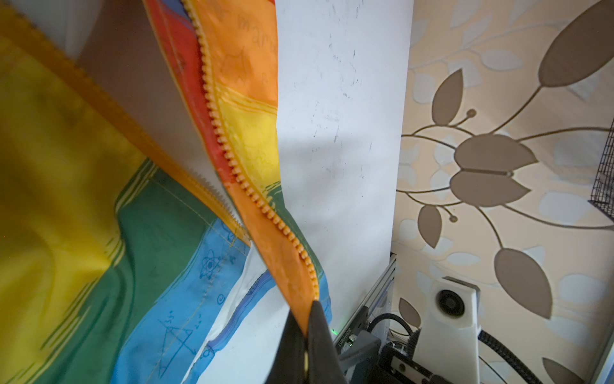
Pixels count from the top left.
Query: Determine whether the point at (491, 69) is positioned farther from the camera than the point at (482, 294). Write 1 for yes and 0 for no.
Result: 0
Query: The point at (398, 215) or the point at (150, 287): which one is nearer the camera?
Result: The point at (150, 287) is nearer the lens.
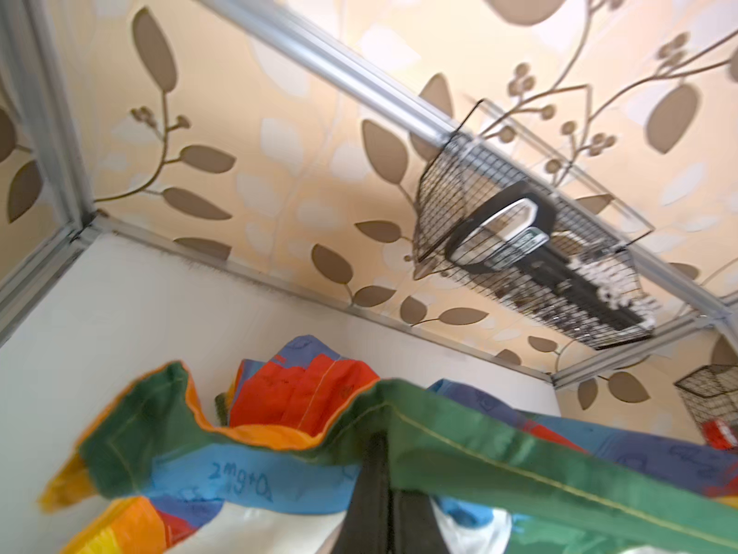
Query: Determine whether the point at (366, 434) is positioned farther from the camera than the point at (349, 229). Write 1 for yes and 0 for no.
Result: 0
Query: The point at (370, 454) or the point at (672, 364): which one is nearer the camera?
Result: The point at (370, 454) is nearer the lens.
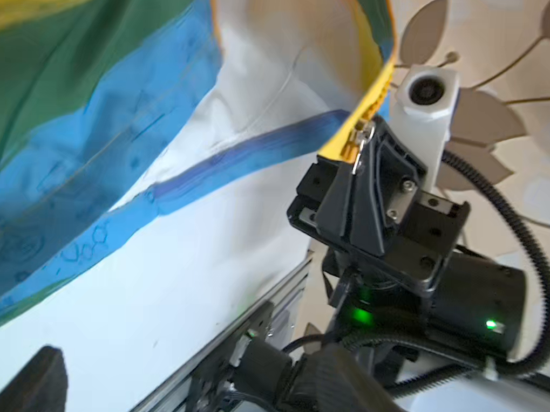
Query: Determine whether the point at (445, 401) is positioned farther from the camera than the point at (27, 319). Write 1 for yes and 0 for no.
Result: 1
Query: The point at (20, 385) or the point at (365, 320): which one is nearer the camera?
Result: The point at (20, 385) is nearer the lens.
